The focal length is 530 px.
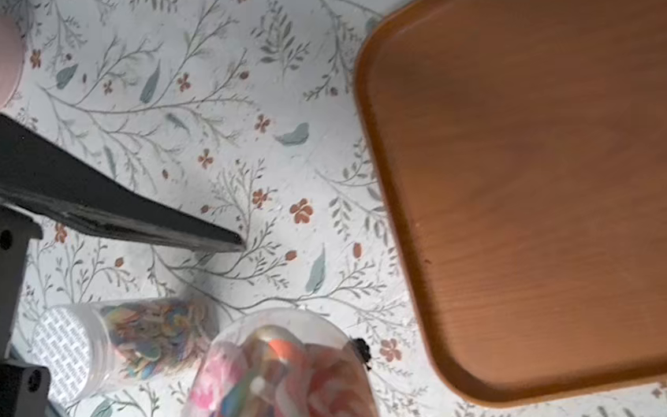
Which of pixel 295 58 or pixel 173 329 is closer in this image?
pixel 173 329

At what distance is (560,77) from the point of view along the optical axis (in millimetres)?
300

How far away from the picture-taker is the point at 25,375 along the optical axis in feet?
0.557

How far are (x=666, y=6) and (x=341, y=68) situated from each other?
0.173 m

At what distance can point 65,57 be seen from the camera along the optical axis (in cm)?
48.7

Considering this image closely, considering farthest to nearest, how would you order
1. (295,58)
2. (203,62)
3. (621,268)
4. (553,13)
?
(203,62)
(295,58)
(553,13)
(621,268)

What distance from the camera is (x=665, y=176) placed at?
0.903 feet

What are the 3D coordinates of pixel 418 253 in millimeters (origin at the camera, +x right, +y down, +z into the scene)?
(49, 26, 324)

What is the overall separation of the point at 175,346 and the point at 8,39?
353mm

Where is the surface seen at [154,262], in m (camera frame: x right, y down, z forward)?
(-0.149, 0.042, 0.422)

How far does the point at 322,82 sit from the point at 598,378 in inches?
9.12

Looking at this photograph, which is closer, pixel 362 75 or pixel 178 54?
pixel 362 75

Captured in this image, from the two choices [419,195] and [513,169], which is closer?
[513,169]

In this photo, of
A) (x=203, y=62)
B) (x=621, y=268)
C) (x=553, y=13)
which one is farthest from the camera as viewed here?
(x=203, y=62)

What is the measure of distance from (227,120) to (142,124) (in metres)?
0.089

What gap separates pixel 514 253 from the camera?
302 millimetres

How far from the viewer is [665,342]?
0.881ft

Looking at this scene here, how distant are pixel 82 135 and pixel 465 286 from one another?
359 mm

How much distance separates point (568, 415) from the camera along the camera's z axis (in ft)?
0.937

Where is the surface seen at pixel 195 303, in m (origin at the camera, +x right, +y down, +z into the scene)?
(-0.109, 0.069, 0.397)

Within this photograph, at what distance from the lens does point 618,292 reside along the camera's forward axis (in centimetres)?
27.9

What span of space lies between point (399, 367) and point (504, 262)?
0.086m

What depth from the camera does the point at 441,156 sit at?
1.064ft
